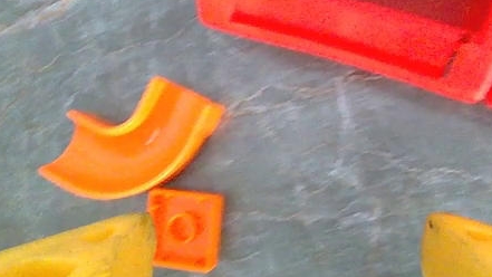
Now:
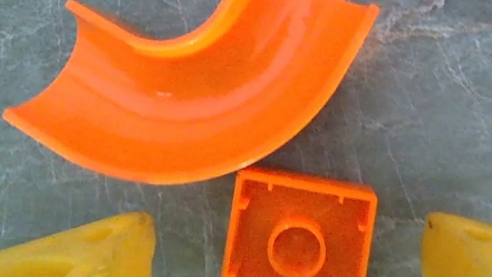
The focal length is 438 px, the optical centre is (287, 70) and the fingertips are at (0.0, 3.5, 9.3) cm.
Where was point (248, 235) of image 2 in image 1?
[157, 222]
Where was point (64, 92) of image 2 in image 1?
[69, 156]
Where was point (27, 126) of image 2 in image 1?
[51, 176]
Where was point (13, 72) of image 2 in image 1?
[45, 148]
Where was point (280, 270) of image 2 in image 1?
[172, 239]
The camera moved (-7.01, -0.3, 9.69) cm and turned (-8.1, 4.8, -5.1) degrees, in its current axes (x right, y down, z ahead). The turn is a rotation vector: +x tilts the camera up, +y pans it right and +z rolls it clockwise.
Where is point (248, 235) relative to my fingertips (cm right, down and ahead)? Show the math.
Same point in image 1: (157, 222)
Lens distortion: small
With the camera's turn undone = (157, 222) rotated by (8.1, -4.8, 5.1) degrees = (111, 145)
Shift in x = 111 − 248 = -137 px
Pixels from centre = 111 − 287 = -176 px
Depth = (focal length × move right − pixels from centre × move ahead) ÷ shift = (438 × (-7.01) − (-176) × 9.69) ÷ (-137) = (-3070.38 − (-1705.44)) ÷ (-137) = -1364.94 ÷ (-137) = 10.0 cm
Right of the camera = (x − centre x) × depth ÷ focal length = (248 − 287) × 10.0 ÷ 438 = -0.9 cm
Down from the camera = (y − centre y) × depth ÷ focal length = (235 − 70) × 10.0 ÷ 438 = 3.8 cm
Offset = (right, down, depth) − fingertips = (-0.9, 3.8, 10.0) − (0.0, 3.5, 9.3) = (-0.9, 0.3, 0.7) cm
Is that point where the fingertips would close? yes
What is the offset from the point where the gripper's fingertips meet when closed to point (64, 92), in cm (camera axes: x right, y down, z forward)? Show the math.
Same point in image 1: (69, 156)
Lens distortion: small
With the camera's turn undone = (69, 156) rotated by (8.1, -4.8, 5.1) degrees = (20, 74)
Shift in x = 20 − 64 = -44 px
Pixels from centre = 20 − 287 = -267 px
Depth = (focal length × move right − pixels from centre × move ahead) ÷ shift = (438 × (-7.01) − (-267) × 9.69) ÷ (-44) = (-3070.38 − (-2587.23)) ÷ (-44) = -483.15 ÷ (-44) = 11.0 cm
Right of the camera = (x − centre x) × depth ÷ focal length = (64 − 287) × 11.0 ÷ 438 = -5.6 cm
Down from the camera = (y − centre y) × depth ÷ focal length = (92 − 70) × 11.0 ÷ 438 = 0.6 cm
Offset = (right, down, depth) − fingertips = (-5.6, 0.6, 11.0) − (0.0, 3.5, 9.3) = (-5.6, -2.9, 1.7) cm
Is that point where the fingertips would close? no
